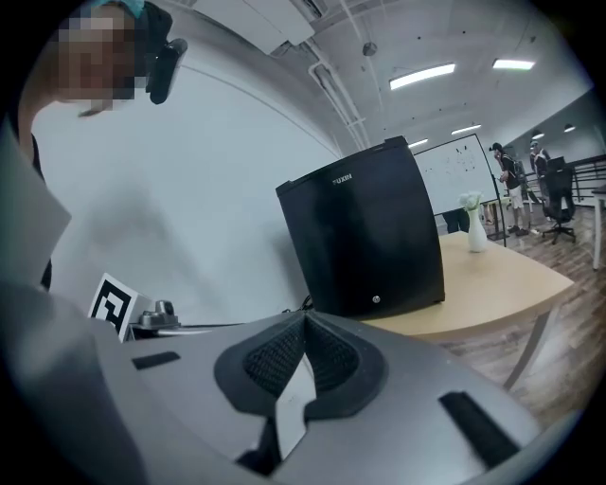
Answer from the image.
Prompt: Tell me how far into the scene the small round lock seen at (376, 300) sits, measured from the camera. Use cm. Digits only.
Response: 38.0

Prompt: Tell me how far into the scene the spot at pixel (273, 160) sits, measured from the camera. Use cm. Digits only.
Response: 80.8

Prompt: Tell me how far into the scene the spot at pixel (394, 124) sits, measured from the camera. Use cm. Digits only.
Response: 339.8

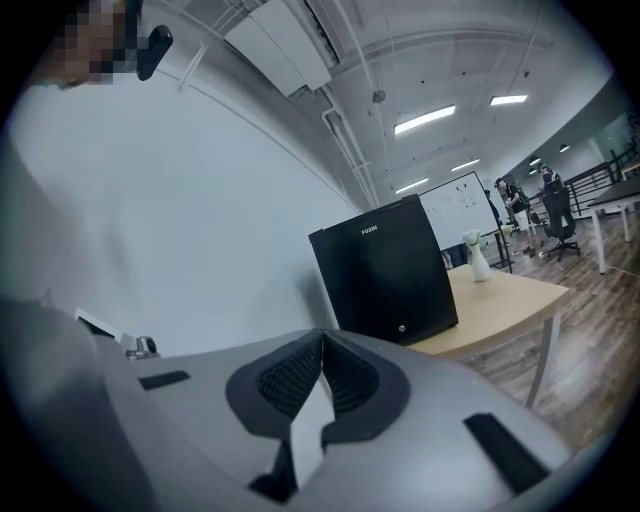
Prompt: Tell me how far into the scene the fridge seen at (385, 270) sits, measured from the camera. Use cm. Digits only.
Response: 47.4

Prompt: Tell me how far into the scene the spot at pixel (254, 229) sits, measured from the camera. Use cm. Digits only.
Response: 59.3

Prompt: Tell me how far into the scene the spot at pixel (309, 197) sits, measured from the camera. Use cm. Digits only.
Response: 125.1

